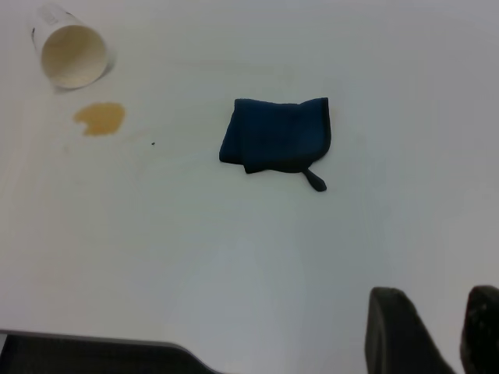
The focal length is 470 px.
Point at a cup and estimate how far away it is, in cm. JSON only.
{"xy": [72, 50], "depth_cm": 66.3}
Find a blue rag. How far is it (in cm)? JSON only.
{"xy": [274, 136], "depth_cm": 57.8}
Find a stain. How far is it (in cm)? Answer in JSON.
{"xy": [103, 117], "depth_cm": 64.0}
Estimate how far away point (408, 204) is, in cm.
53.5
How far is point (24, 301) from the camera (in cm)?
50.0
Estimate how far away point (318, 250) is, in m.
0.510
